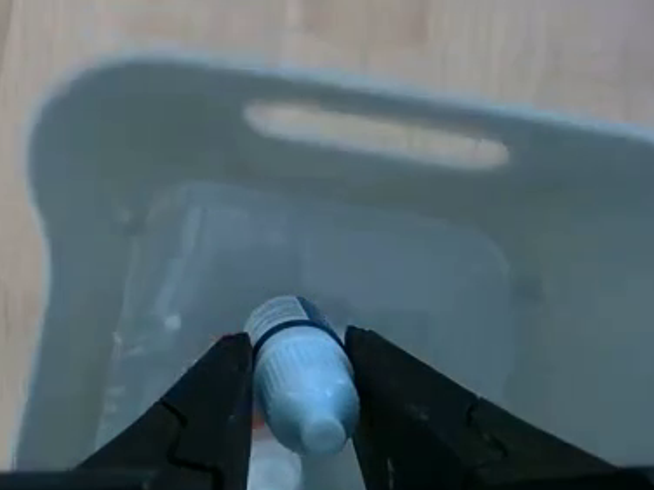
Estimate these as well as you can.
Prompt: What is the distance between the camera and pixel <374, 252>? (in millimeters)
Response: about 178mm

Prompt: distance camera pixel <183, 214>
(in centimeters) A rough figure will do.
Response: about 17cm

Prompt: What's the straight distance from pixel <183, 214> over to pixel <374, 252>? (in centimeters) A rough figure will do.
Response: about 6cm

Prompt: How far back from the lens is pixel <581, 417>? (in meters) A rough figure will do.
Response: about 0.16m

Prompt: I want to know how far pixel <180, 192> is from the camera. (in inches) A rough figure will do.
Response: about 7in

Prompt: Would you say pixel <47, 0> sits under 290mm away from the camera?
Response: yes

